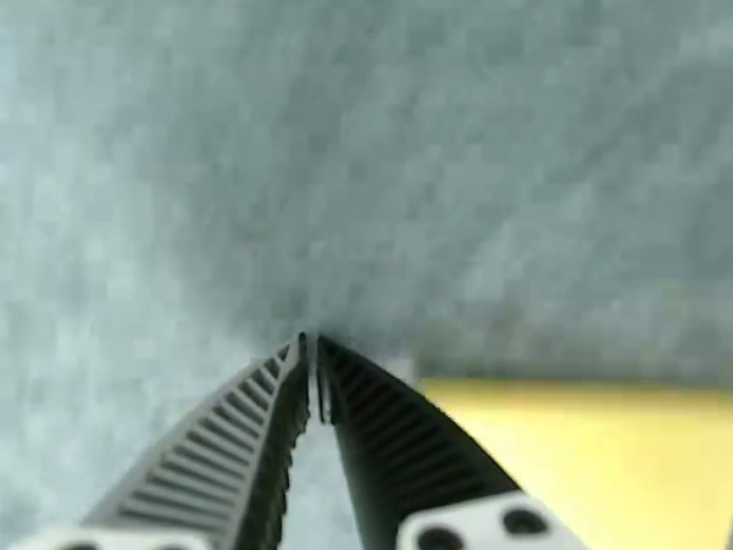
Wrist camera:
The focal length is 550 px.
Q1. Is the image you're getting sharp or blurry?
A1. It's blurry and blocky, especially on the surface beyond the gripper.

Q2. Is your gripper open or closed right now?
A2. It's closed or very nearly closed, with the fingertips together.

Q3. Which would the camera see as farther away: point (614, 509) or point (368, 29)?
A3. Point (614, 509)

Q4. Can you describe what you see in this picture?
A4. I see my two dark, ridged gripper fingers over a mottled blue-grey surface, with part of a flat-looking yellow object at the lower right.

